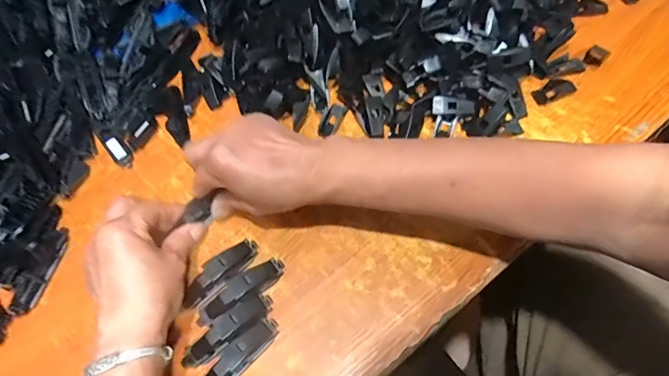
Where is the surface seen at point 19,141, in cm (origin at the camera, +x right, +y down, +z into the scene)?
(-30.8, -4.6, 42.9)

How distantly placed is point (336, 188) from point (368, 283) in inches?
3.69

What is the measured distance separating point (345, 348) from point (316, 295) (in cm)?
4.9

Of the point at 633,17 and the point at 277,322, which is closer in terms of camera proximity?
the point at 277,322

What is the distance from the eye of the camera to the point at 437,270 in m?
0.370

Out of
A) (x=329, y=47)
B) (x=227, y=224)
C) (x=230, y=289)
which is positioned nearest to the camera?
(x=230, y=289)

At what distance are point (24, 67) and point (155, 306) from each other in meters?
0.316

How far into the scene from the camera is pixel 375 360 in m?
0.346

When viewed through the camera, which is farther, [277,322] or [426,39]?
[426,39]

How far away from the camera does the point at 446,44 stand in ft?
1.393

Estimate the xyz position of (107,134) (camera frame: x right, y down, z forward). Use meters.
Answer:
(-0.235, -0.055, 0.455)

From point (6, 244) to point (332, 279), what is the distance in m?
0.293

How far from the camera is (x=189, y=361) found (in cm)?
35.1

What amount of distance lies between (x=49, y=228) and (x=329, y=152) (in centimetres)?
28.4

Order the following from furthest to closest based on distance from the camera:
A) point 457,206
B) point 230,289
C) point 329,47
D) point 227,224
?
point 329,47 → point 227,224 → point 230,289 → point 457,206

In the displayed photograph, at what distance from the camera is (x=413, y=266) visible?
0.374 m

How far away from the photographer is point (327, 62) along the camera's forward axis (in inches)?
17.87

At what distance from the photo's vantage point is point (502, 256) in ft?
1.228

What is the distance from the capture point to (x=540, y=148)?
0.292 meters

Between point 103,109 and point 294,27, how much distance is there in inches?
8.59

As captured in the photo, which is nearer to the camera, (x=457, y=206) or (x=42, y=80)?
(x=457, y=206)

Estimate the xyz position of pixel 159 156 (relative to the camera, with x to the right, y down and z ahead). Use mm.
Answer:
(-180, -32, 451)

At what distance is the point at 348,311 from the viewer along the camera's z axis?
36.3 cm
